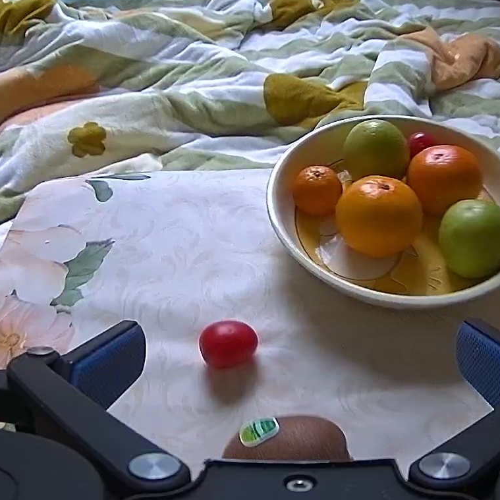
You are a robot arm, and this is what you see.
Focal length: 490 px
Input: With a barrier placed midway between the red cherry tomato at <227, 343> and the big orange at <377, 212>, which side of it in the image, right or left, would the arm reach to grab the big orange at <377, 212>?
Output: Right
Input: If someone blew on the big orange at <377, 212> from the side facing the middle of the photo, which way would it drift in the image, right or left?
Output: Right
